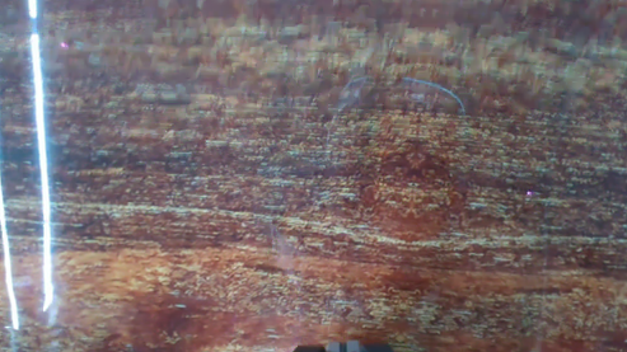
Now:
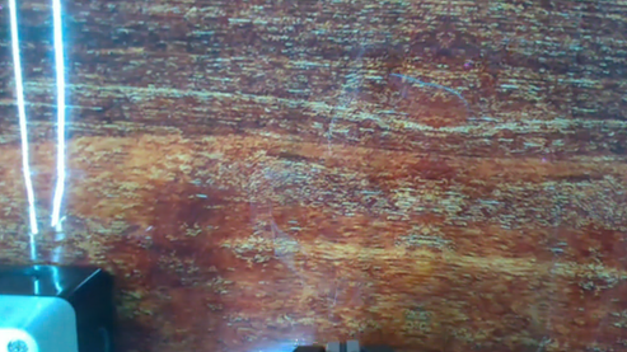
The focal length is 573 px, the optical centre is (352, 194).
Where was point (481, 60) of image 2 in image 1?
[450, 180]
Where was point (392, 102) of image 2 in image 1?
[365, 217]
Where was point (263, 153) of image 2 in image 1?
[241, 265]
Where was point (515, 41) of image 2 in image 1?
[483, 163]
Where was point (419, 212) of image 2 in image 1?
[393, 321]
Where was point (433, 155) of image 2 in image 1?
[405, 267]
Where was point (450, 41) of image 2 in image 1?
[420, 161]
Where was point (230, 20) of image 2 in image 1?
[207, 142]
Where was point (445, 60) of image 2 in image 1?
[416, 179]
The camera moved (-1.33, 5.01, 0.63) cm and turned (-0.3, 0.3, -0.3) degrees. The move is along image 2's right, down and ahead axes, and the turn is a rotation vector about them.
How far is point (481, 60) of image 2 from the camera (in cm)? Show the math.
Match in image 1: (450, 180)
Lens distortion: small
Corrected for the turn = (450, 180) rotated by (0.3, -0.3, 0.3) degrees = (447, 178)
Shift in y = 178 - 60 = 118 px
Pixels from centre = 178 - 194 = -16 px
Depth = (focal length × move down - pixels from centre × move ahead) / shift = (573 × 5.01 - (-16) × 0.63) / 118 = (2870.73 - (-10.08)) / 118 = 2880.81 / 118 = 24.4 cm
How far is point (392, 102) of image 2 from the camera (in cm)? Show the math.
Match in image 1: (365, 217)
Lens distortion: small
Corrected for the turn = (365, 217) rotated by (0.3, -0.3, 0.3) degrees = (362, 214)
Shift in y = 214 - 102 = 112 px
Pixels from centre = 214 - 194 = 20 px
Depth = (focal length × move down - pixels from centre × move ahead) / shift = (573 × 5.01 - 20 × 0.63) / 112 = (2870.73 - 12.6) / 112 = 2858.13 / 112 = 25.5 cm
